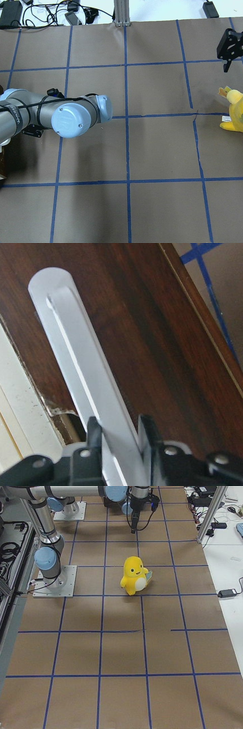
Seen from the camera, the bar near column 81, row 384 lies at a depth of 0.146 m.
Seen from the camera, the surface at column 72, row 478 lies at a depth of 0.085 m.
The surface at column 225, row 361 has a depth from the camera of 0.292 m.
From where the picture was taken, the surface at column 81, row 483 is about 0.083 m away.
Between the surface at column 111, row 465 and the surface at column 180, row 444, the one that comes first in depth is the surface at column 180, row 444.
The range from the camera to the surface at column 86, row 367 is 0.133 m.
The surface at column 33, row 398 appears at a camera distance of 0.265 m.
